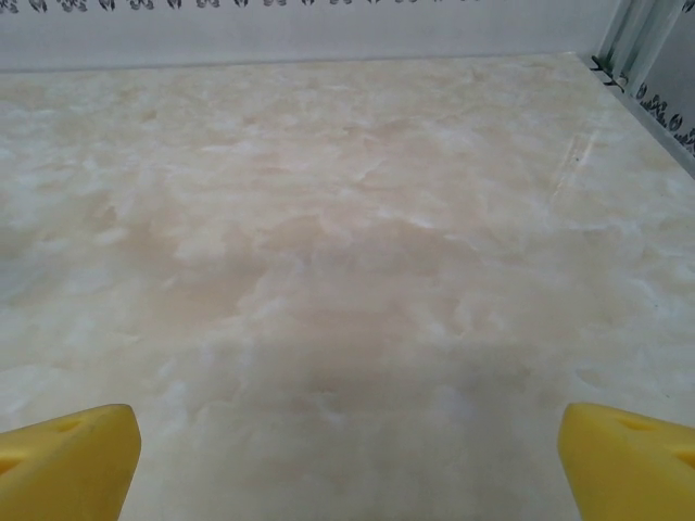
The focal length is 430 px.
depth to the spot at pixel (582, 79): 36.1 cm
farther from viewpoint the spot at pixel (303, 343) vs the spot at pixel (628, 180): the spot at pixel (628, 180)
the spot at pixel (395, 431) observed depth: 16.8 cm
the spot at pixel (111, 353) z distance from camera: 19.2 cm
